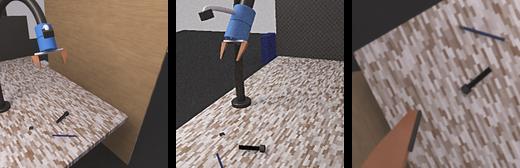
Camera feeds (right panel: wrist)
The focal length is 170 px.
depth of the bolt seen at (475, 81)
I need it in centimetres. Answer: The z-distance from the camera to the bolt seen at (475, 81) is 41.2 cm.
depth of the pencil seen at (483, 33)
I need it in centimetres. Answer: The z-distance from the camera to the pencil seen at (483, 33) is 39.6 cm.
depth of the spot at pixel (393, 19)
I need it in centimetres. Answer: The z-distance from the camera to the spot at pixel (393, 19) is 122.0 cm.
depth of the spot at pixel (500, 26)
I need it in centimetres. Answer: The z-distance from the camera to the spot at pixel (500, 26) is 38.6 cm.
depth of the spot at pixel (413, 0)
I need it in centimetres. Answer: The z-distance from the camera to the spot at pixel (413, 0) is 114.9 cm.
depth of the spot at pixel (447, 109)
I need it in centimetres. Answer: The z-distance from the camera to the spot at pixel (447, 109) is 47.0 cm.
